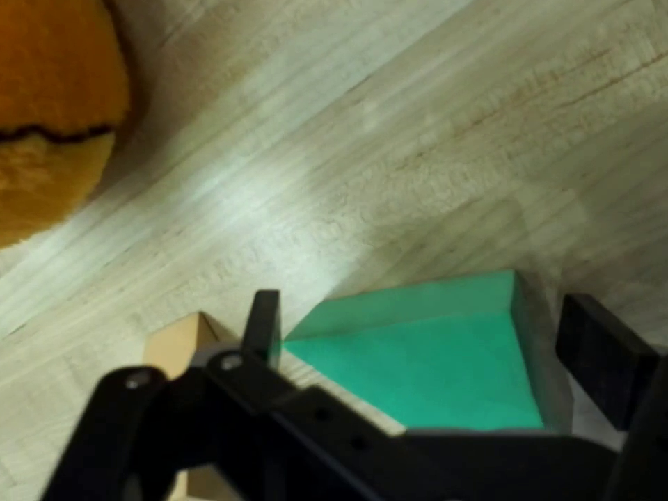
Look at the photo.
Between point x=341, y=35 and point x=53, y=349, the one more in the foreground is point x=341, y=35.
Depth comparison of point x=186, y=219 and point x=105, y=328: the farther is point x=105, y=328.
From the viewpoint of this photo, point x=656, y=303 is 16 cm away.
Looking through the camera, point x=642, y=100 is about 15 cm away.
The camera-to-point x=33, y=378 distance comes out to 28 cm.
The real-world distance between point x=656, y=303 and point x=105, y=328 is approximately 23 cm.
